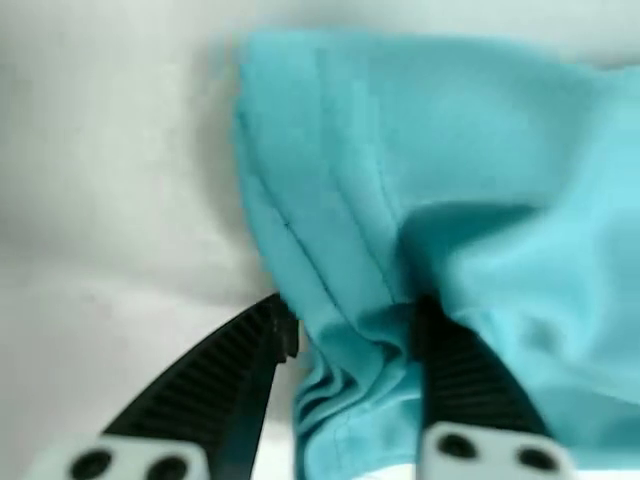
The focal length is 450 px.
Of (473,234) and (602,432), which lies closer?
(473,234)

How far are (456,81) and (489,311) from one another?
60 mm

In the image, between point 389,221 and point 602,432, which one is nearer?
point 389,221

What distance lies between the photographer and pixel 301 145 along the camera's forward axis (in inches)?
4.34

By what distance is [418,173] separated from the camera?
0.113m

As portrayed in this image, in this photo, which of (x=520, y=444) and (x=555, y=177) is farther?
(x=555, y=177)

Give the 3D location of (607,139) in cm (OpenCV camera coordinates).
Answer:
(7.0, -2.4, 11.0)

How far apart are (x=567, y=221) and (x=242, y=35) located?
0.093 meters

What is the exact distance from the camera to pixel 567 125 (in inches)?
4.30

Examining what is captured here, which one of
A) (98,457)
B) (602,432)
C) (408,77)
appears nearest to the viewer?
(98,457)

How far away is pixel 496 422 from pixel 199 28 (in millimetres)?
105

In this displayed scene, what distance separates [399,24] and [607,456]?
144 millimetres

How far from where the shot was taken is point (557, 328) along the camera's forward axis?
125mm

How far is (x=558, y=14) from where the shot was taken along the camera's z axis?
4.22 inches

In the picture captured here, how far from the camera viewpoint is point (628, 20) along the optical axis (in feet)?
0.354

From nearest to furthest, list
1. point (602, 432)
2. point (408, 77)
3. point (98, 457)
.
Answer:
point (98, 457) < point (408, 77) < point (602, 432)

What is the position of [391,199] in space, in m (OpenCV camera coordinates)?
(0.018, -0.010, 0.115)

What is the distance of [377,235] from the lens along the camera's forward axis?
0.118m

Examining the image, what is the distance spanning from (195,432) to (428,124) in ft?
0.274

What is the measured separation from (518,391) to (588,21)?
0.289 ft

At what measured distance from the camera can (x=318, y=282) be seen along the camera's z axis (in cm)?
12.4

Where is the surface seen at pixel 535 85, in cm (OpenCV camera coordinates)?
(5.1, -3.6, 10.7)

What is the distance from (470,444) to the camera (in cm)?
7.5
